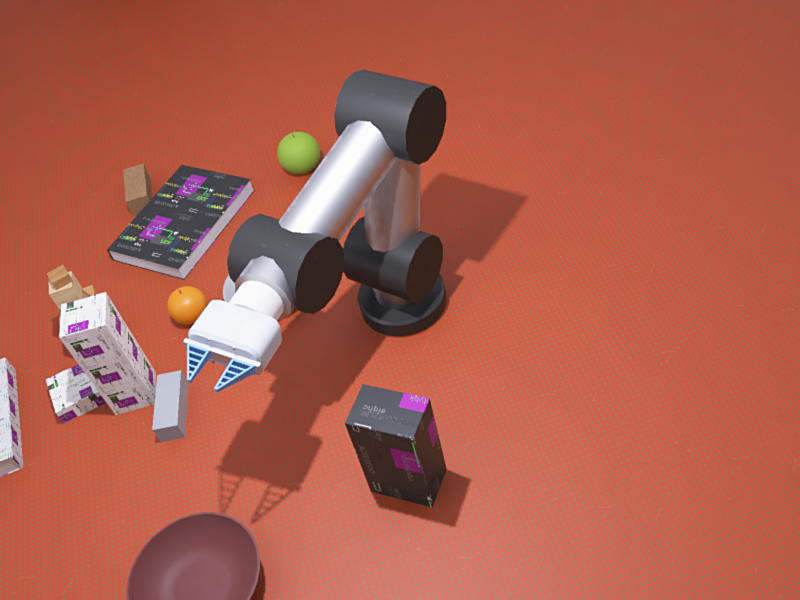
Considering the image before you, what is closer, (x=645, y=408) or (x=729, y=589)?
(x=729, y=589)

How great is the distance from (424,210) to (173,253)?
45.4 cm

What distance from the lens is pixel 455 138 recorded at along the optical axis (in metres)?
1.688

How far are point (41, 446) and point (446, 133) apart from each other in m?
0.917

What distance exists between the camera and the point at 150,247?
157.9cm

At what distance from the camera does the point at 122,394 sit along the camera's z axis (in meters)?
1.343

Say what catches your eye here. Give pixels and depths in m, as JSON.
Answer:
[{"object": "box", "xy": [108, 353], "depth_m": 1.272}]

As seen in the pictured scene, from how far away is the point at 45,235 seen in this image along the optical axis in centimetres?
169.8

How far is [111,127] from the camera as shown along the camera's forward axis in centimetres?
190.5

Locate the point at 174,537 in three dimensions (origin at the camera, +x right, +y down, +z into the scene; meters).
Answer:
(-0.306, 0.322, 1.186)

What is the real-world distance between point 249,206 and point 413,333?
47.2 cm

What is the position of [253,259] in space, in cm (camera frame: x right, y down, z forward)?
(-19.2, -5.3, 114.9)

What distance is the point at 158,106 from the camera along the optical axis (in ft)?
6.330

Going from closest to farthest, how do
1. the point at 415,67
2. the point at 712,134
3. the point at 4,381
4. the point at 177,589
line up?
the point at 177,589, the point at 4,381, the point at 712,134, the point at 415,67

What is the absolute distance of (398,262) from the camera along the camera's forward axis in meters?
1.283

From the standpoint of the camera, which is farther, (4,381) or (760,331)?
(4,381)

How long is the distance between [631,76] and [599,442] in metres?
0.843

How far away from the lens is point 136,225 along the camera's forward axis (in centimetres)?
162.7
